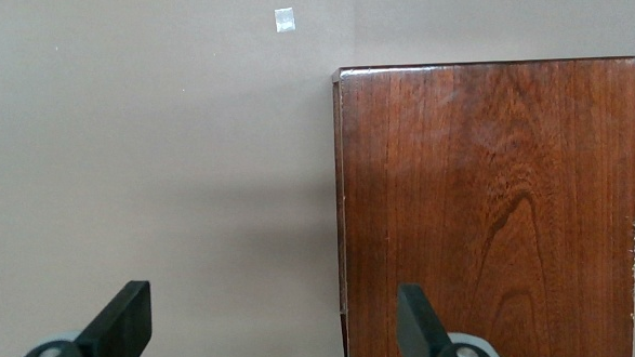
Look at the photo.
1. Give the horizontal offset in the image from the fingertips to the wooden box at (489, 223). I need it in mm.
175 to the right
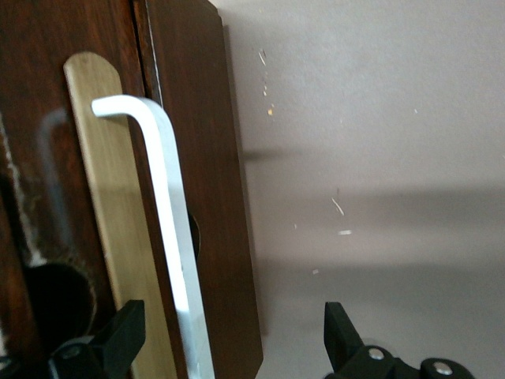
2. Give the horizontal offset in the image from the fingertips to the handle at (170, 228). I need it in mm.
27 to the left
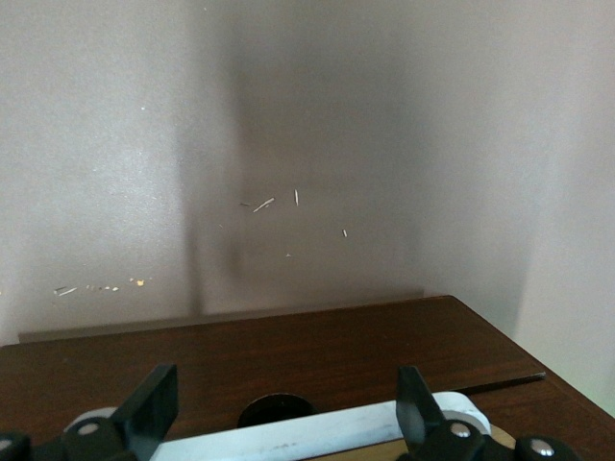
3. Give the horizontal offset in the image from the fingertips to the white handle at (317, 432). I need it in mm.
13 to the right
